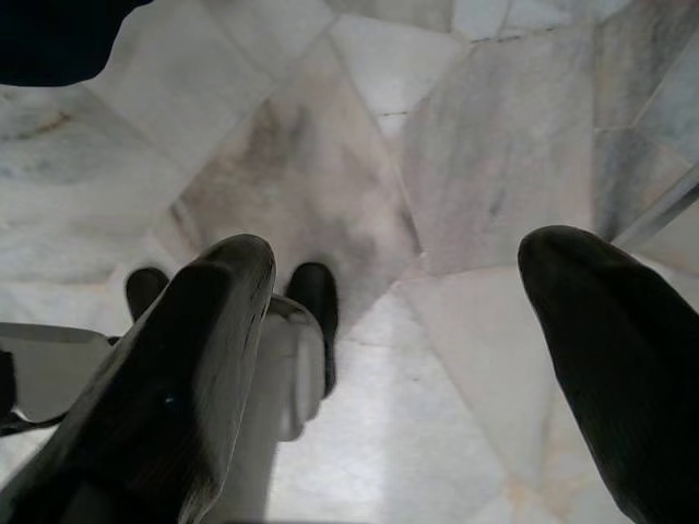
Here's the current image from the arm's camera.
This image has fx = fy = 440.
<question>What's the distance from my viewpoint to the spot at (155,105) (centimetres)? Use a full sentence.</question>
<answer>Looking through the camera, the spot at (155,105) is about 62.0cm away.</answer>
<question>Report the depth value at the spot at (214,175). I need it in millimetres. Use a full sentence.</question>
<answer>Relative to the camera, the spot at (214,175) sits at a depth of 625mm.</answer>
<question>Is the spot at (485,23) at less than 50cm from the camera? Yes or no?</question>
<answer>No.</answer>
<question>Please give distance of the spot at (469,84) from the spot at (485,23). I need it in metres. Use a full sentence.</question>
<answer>The real-world distance between the spot at (469,84) and the spot at (485,23) is approximately 0.087m.</answer>
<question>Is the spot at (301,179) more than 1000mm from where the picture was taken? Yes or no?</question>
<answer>No.</answer>
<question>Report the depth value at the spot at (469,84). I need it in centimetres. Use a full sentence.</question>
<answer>The spot at (469,84) appears at a camera distance of 61.9cm.</answer>
